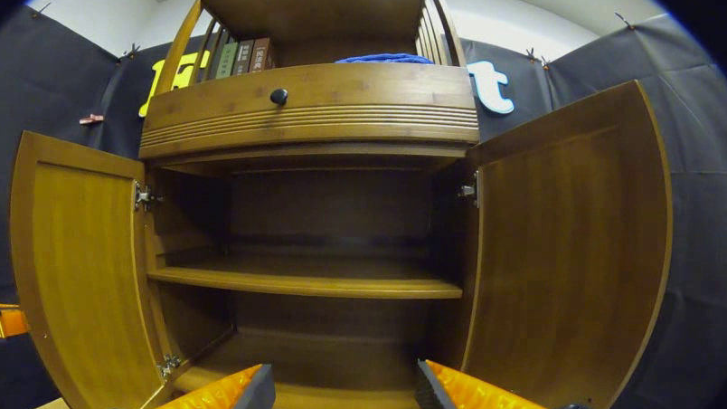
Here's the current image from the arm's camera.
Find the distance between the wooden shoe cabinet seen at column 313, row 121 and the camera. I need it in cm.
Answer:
Around 39.0 centimetres
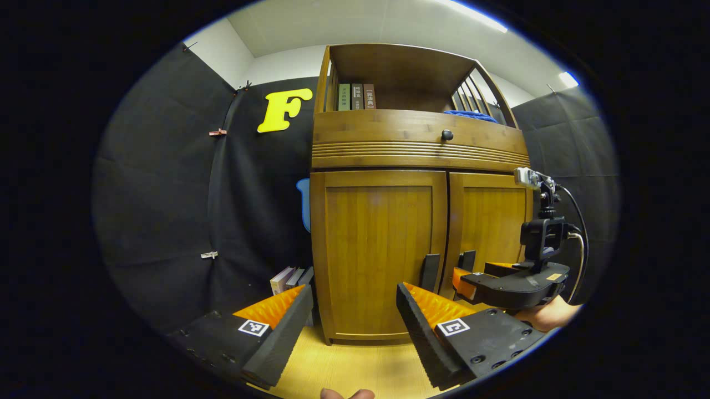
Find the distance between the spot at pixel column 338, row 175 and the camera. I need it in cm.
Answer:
Around 34.7 centimetres
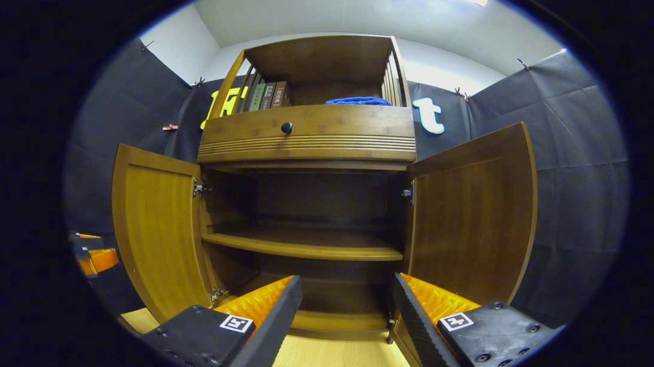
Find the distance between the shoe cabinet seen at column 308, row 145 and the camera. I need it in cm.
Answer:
Around 40.4 centimetres
